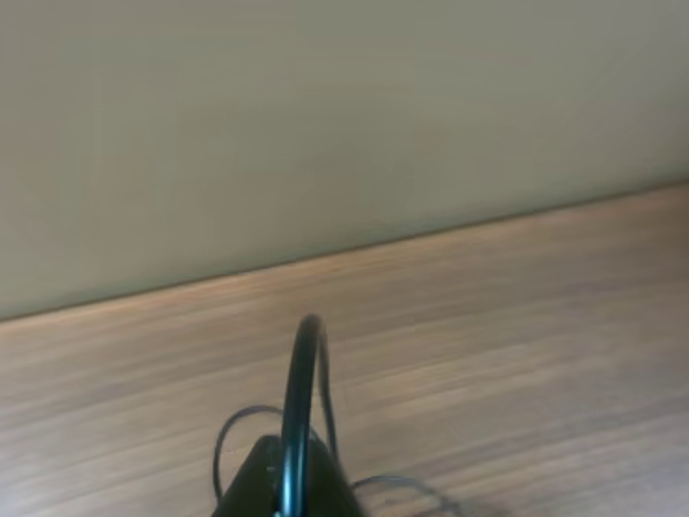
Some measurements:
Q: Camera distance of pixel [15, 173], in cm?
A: 42.1cm.
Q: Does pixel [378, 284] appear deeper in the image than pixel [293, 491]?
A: Yes.
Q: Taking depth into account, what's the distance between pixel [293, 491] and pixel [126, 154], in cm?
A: 41.4cm.
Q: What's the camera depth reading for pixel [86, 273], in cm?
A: 52.8cm.
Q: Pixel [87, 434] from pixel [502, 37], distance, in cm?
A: 45.6cm.
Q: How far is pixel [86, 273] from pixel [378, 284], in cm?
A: 27.4cm.
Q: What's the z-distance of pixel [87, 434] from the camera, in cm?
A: 47.6cm.
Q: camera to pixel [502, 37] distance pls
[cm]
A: 47.1cm.
